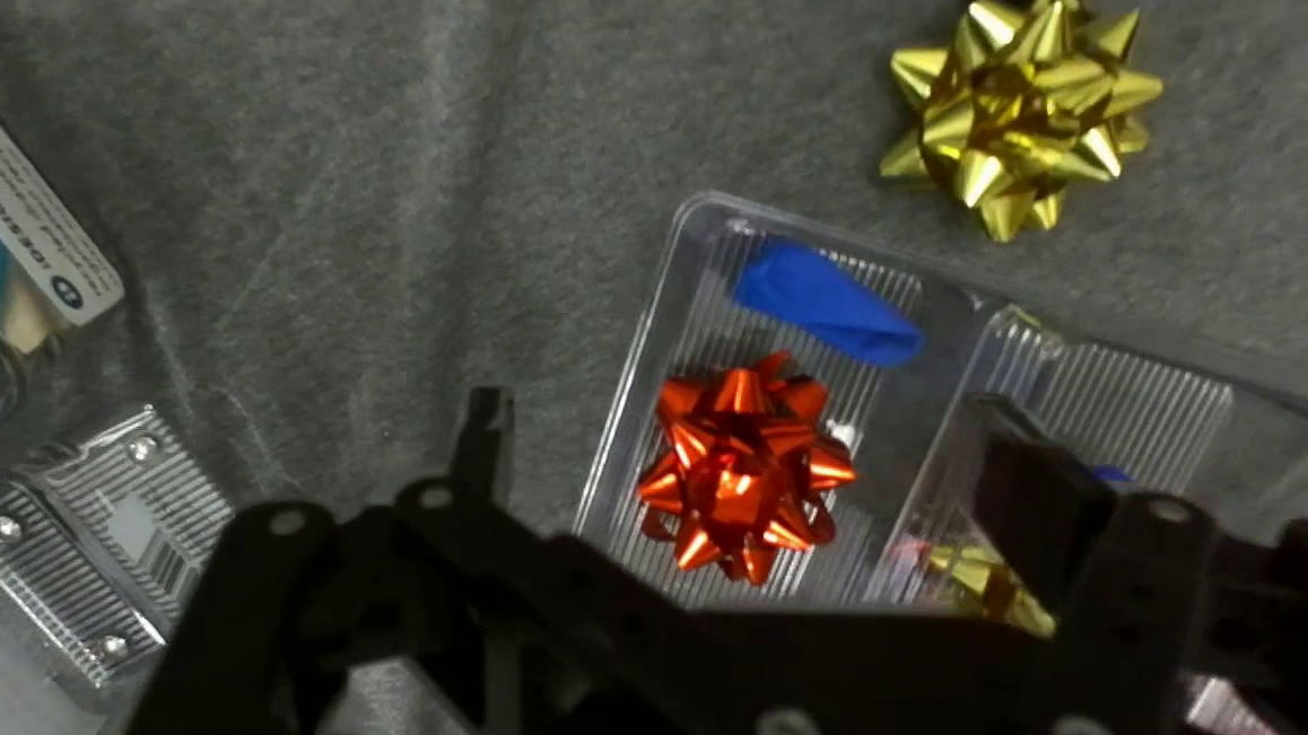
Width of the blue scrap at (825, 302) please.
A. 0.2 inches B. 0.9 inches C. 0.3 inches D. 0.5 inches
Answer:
B
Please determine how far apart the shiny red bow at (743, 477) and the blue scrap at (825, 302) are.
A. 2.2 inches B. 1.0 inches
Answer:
A
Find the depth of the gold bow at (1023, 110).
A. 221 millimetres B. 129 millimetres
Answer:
A
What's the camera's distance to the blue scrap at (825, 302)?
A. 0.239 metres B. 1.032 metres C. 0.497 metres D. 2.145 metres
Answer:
A
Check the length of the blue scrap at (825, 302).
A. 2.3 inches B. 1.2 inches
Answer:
A
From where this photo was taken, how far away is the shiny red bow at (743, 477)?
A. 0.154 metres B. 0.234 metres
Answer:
B
